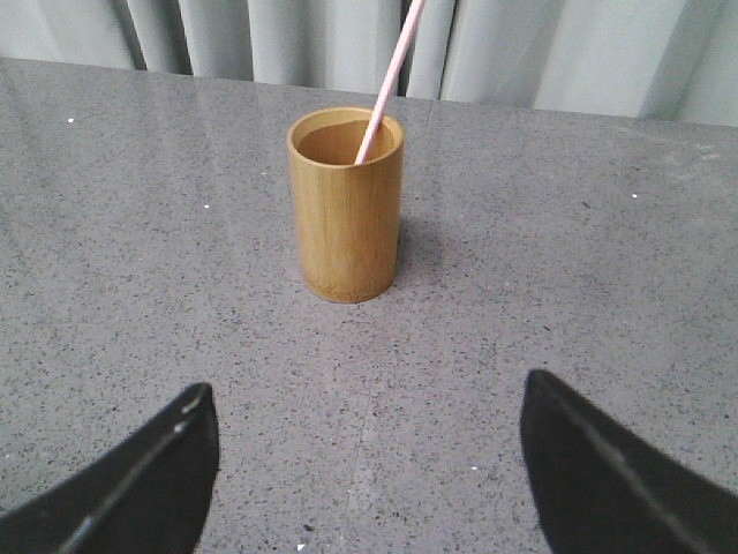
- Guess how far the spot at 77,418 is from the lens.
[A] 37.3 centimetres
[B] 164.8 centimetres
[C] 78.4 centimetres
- A
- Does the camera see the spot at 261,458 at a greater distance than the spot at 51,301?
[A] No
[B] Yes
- A
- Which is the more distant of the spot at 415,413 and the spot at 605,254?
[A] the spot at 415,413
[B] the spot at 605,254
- B
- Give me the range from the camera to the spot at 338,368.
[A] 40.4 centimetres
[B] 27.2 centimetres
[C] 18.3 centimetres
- A
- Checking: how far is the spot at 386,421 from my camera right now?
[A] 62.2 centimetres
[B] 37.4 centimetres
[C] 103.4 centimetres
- B
